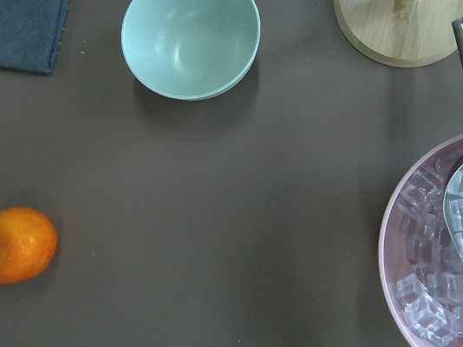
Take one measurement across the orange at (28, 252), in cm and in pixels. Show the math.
True size ≈ 6.6 cm
Opposite edges: (28, 208), (28, 278)
Size in pixels = 278 − 208 = 70 px
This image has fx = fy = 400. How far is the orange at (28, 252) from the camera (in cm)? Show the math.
Depth = focal length × true size ÷ size in pixels = 400 × 6.6 ÷ 70 = 37.7 cm
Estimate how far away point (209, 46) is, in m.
0.434
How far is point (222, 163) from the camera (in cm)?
41.9
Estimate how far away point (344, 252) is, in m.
0.396
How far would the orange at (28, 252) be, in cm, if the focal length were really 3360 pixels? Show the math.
Depth = focal length × true size ÷ size in pixels = 3360 × 6.6 ÷ 70 = 316.8 cm
